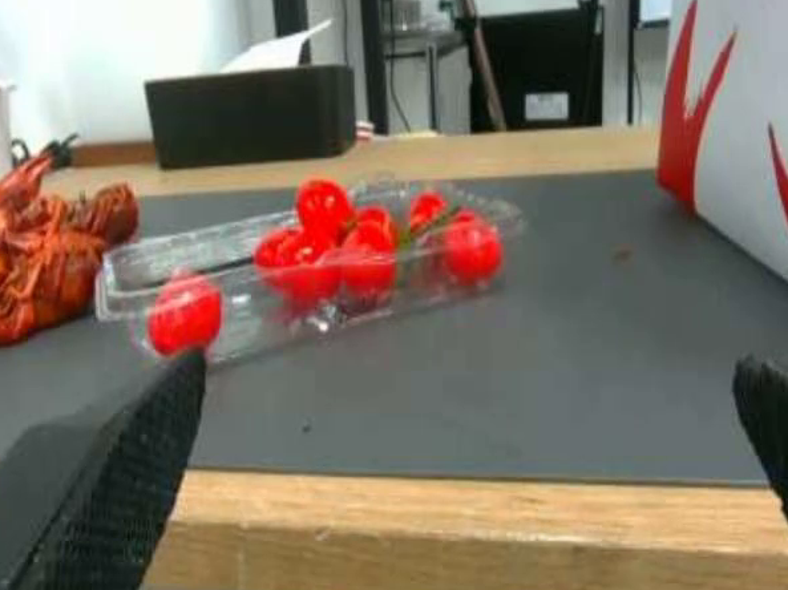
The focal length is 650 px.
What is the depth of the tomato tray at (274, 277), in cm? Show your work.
Real size: about 20.5 cm
Edges: (102, 320), (521, 216)
Size in the image = sqrt((521 - 102)^2 + (320 - 216)^2) = 432 px
Distance from the camera = focal length * real size / size in the image = 650 * 20.5 / 432 = 30.8 cm
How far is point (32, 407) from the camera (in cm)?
27.6
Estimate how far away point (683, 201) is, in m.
0.429
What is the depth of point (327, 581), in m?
0.196
